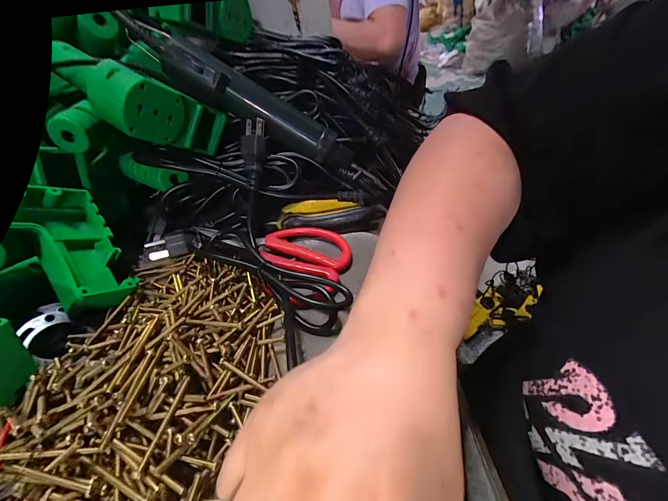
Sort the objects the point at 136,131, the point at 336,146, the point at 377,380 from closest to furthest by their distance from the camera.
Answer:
the point at 377,380 < the point at 136,131 < the point at 336,146

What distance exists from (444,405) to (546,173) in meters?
0.172

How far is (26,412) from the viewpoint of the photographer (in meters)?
0.182

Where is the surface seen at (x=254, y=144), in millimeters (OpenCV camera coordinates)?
(-75, -100, 295)

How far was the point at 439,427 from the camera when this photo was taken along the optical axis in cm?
11.6

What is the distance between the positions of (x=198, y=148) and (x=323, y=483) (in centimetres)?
34.8

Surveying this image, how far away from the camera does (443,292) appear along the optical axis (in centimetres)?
14.9

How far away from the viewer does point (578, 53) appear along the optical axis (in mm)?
189

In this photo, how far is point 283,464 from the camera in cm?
11.1

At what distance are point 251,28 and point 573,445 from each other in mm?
526

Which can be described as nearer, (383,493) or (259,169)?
(383,493)

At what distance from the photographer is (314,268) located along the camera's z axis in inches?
11.24

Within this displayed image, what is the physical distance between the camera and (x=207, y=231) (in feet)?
1.068

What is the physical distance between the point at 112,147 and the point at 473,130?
1.239 ft

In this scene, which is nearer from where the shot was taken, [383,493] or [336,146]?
[383,493]

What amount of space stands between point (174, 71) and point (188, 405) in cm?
29.9

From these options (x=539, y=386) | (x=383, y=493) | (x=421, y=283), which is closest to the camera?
(x=383, y=493)

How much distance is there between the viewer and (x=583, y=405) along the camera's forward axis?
0.496 ft

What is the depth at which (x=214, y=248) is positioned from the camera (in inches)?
12.41

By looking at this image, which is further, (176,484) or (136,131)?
(136,131)

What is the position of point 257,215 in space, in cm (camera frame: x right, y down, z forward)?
(-8.4, -3.8, 33.9)

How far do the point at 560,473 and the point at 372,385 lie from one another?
0.118m

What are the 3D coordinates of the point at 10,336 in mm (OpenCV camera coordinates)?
(-197, 53, 189)
